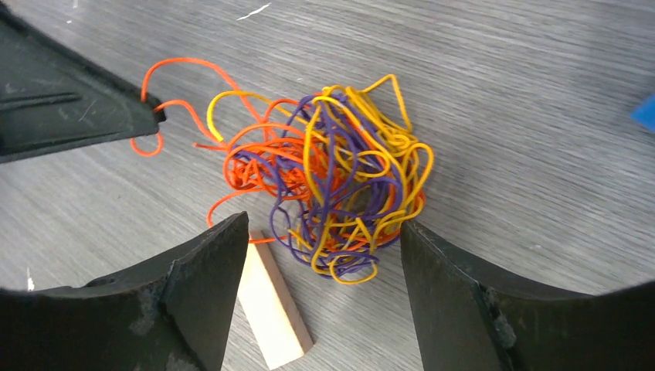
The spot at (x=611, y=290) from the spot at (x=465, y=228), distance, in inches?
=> 2.6 in or so.
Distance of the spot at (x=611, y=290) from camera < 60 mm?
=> no
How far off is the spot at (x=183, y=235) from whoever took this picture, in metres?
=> The camera is 0.229 m from the spot at (x=183, y=235).
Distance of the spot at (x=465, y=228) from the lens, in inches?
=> About 6.6 in from the camera.
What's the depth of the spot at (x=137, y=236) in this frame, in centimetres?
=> It's roughly 24.4 cm from the lens.
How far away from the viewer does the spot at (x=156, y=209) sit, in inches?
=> Depth: 9.4 in.
